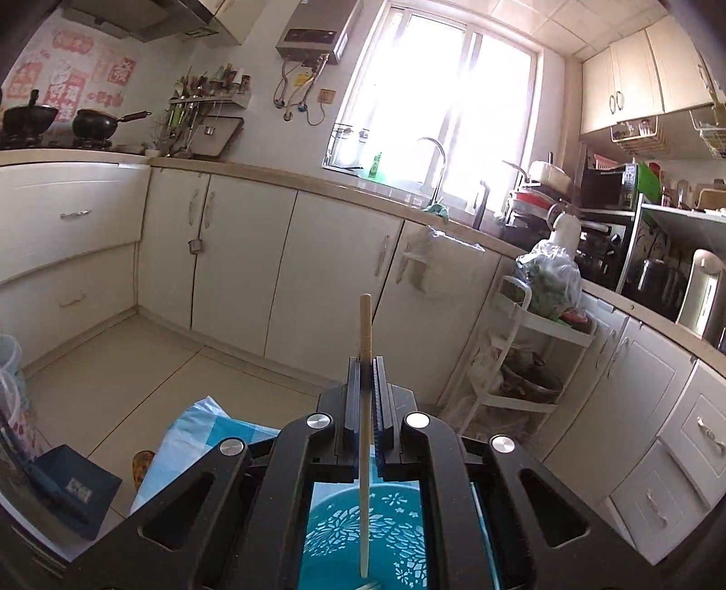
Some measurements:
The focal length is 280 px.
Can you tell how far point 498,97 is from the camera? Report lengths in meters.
1.219 m

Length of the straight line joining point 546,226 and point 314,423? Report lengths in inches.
51.6 in

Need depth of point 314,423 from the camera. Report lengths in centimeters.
7.3 cm

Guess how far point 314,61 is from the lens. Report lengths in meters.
1.109 m

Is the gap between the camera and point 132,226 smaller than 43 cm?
no

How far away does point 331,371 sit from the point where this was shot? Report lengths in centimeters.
106.7 cm

